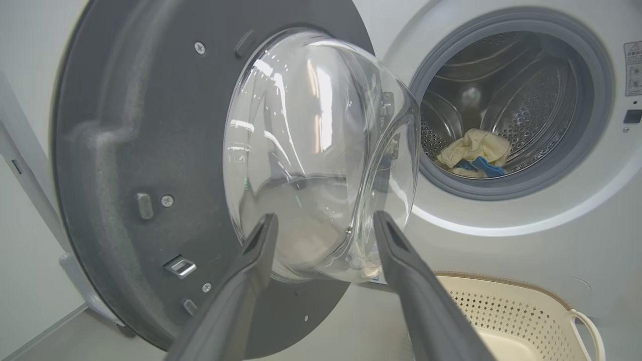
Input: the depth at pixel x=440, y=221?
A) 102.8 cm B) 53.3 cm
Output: B) 53.3 cm
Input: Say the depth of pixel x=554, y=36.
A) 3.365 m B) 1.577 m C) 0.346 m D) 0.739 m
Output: C) 0.346 m
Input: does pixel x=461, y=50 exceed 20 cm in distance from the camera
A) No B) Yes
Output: B) Yes
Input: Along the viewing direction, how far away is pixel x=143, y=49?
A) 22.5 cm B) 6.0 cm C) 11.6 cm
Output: C) 11.6 cm
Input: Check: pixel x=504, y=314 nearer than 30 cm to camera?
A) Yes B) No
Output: B) No
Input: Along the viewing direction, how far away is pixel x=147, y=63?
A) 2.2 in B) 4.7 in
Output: B) 4.7 in
